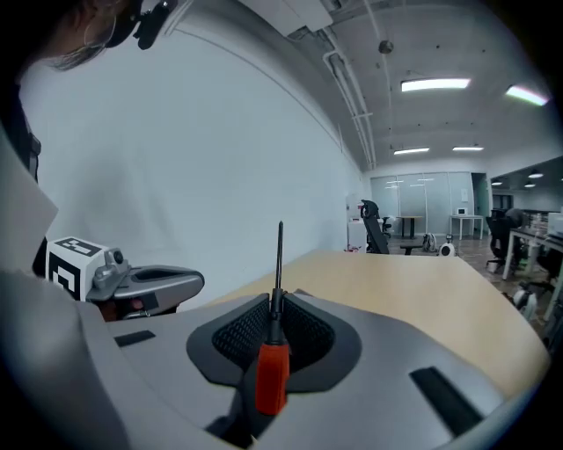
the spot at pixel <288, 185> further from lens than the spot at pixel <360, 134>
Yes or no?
No.

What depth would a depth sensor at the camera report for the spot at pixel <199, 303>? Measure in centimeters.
40.1 centimeters.

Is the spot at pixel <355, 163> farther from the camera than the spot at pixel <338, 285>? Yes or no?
Yes.

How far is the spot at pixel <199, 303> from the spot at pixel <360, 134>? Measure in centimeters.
336.7 centimeters.

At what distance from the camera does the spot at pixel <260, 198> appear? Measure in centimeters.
65.0 centimeters.

